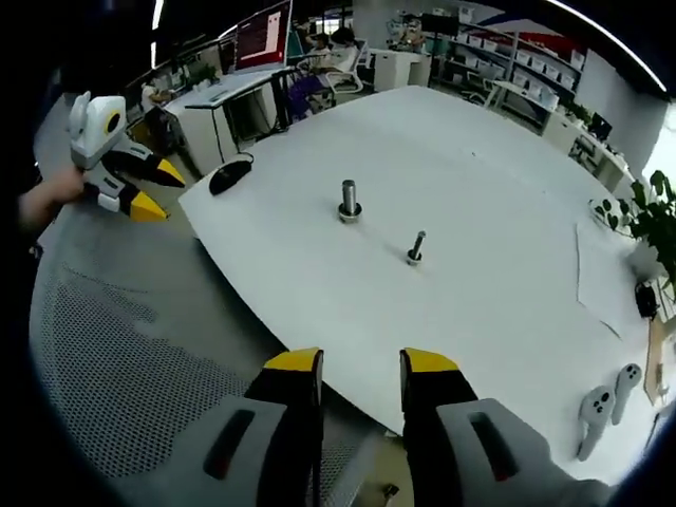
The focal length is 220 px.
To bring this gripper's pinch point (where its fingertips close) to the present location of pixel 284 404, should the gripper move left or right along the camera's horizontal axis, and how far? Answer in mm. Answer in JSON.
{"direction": "left", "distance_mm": 33}

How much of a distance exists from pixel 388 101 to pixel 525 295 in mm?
785

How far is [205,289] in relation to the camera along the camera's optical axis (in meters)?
0.294

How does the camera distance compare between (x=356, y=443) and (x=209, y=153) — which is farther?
(x=209, y=153)

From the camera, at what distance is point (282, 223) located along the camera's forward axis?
13.87 inches

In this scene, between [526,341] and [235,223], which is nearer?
[526,341]

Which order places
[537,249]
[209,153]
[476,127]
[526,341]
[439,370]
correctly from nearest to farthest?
[439,370] < [526,341] < [537,249] < [476,127] < [209,153]

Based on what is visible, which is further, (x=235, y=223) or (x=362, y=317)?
(x=235, y=223)

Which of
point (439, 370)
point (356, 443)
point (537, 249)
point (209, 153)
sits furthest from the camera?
point (209, 153)

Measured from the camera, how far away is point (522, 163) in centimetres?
47.6

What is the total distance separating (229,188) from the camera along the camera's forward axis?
0.422 meters

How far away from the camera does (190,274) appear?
1.016ft

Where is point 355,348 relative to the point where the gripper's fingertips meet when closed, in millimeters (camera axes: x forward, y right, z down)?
(113, -6, 54)

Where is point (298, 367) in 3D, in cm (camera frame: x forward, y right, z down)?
(8.4, -2.2, 4.8)

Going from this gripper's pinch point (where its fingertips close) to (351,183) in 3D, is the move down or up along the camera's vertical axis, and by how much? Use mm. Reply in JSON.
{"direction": "up", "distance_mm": 151}

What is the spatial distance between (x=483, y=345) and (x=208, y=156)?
8.025ft

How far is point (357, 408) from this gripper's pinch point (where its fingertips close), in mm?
134

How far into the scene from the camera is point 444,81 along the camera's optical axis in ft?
11.430

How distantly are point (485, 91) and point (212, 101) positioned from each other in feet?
16.928

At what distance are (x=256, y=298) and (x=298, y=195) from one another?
20.1 cm

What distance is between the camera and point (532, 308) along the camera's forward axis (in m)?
0.246

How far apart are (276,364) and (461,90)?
5.466 metres

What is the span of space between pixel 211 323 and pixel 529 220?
59.6 cm

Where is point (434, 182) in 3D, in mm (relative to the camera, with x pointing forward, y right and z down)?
(404, 164, -139)

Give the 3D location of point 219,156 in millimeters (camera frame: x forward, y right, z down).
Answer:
(1823, -1337, -973)

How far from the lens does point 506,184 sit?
0.410 meters

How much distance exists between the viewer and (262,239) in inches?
13.22
